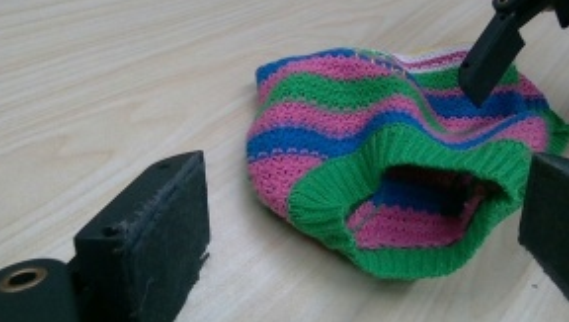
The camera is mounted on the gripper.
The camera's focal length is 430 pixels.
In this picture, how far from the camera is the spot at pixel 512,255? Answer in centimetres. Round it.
Roughly 20 centimetres.
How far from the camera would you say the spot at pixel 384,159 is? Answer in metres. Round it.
The camera is 0.17 metres from the spot at pixel 384,159.
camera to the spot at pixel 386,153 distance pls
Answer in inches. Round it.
I'd estimate 7 inches.
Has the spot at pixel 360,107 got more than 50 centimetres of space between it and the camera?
no
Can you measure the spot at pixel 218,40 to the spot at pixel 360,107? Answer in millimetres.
Straight line: 124 millimetres.
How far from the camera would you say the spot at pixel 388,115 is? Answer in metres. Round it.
0.19 metres.
